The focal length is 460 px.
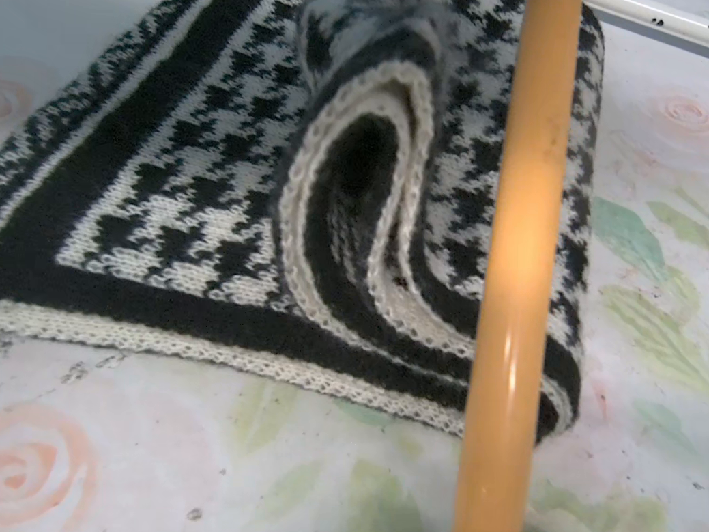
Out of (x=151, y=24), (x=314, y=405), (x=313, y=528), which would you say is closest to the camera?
(x=313, y=528)

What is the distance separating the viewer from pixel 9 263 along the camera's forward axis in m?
0.170

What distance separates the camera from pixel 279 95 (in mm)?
230

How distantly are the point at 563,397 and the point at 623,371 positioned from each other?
61mm

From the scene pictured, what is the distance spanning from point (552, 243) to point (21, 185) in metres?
0.198

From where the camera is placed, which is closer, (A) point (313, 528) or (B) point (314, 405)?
(A) point (313, 528)

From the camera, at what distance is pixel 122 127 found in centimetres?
21.2

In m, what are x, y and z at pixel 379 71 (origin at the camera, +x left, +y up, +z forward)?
(-0.006, 0.035, 0.093)

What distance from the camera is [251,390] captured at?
16.6 cm

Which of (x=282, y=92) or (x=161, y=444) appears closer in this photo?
(x=161, y=444)

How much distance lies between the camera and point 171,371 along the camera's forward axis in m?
0.171

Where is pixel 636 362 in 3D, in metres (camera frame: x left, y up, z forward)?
(-0.116, -0.037, 0.172)

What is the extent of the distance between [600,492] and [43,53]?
1.082 ft

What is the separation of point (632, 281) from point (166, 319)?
7.60 inches

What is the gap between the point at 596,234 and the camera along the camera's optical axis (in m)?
0.215

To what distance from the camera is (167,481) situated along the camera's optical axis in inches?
5.85

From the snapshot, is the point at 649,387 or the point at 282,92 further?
the point at 282,92

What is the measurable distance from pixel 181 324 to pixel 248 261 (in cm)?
2.9

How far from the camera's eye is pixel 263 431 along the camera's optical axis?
0.157m

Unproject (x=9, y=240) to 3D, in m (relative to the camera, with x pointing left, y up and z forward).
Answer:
(0.113, 0.007, 0.175)

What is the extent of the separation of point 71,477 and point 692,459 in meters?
0.209

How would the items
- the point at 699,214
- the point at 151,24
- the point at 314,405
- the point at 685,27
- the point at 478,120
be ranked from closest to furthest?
1. the point at 314,405
2. the point at 478,120
3. the point at 699,214
4. the point at 151,24
5. the point at 685,27

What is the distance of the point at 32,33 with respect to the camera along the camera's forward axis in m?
0.289
